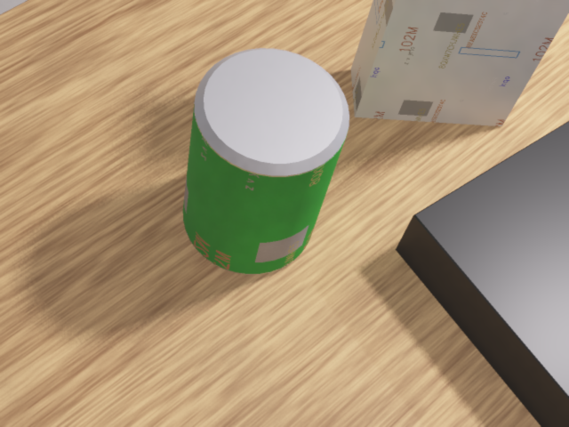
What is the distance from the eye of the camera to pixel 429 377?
1.687 feet

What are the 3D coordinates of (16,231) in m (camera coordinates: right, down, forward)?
(-0.145, 0.010, 0.522)

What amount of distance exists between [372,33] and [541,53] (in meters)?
0.097

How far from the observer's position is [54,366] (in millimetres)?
488

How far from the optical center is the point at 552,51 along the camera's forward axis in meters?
0.645

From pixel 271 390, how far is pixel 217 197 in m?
0.106

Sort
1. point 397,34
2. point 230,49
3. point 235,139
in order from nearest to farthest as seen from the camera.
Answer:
point 235,139
point 397,34
point 230,49

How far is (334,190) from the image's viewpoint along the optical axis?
564mm

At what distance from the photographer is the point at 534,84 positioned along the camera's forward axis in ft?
2.060

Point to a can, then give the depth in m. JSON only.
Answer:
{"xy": [261, 158], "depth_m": 0.436}

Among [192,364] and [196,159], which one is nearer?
[196,159]

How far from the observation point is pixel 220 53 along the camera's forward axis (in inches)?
23.73

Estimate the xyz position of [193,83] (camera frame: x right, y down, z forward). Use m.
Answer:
(-0.056, -0.080, 0.589)

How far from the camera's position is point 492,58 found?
54.6 centimetres

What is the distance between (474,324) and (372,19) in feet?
0.599

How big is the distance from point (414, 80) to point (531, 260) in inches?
4.99

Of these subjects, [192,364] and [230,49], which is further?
[230,49]

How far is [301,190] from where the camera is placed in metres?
0.456
